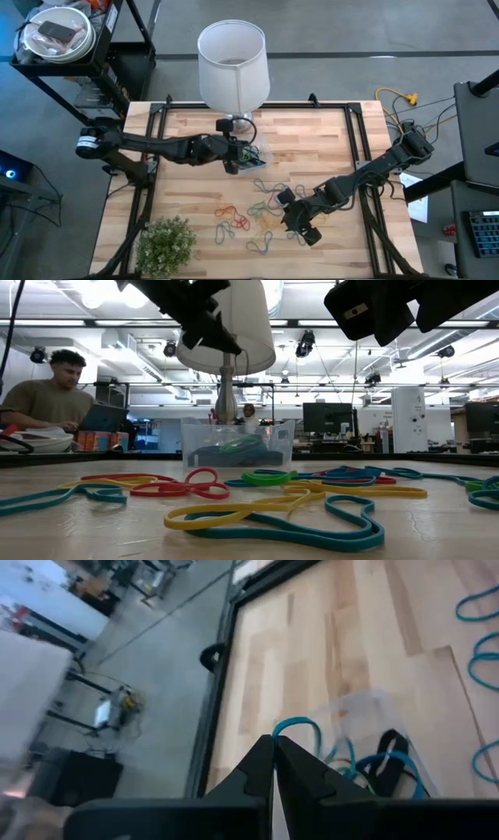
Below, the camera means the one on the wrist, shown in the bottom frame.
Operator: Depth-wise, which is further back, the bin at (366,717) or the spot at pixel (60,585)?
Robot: The spot at pixel (60,585) is more distant.
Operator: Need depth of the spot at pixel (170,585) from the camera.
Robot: That's 396.8cm.
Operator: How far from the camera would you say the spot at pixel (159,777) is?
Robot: Looks like 198.9cm.
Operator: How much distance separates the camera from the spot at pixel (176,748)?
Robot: I'd estimate 200.7cm.
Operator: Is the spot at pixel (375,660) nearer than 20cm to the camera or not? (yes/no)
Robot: no
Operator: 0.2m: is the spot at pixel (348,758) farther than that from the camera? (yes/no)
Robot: yes
